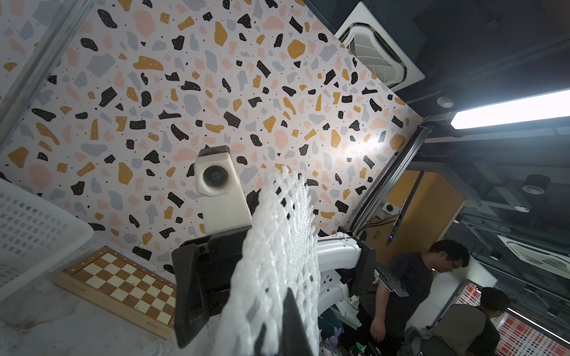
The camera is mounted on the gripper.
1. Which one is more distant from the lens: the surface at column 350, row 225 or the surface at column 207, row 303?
surface at column 350, row 225
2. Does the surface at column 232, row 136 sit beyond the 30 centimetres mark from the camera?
Yes.
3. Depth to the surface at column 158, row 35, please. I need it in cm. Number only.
57.7
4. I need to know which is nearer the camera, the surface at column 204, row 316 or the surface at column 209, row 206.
surface at column 204, row 316
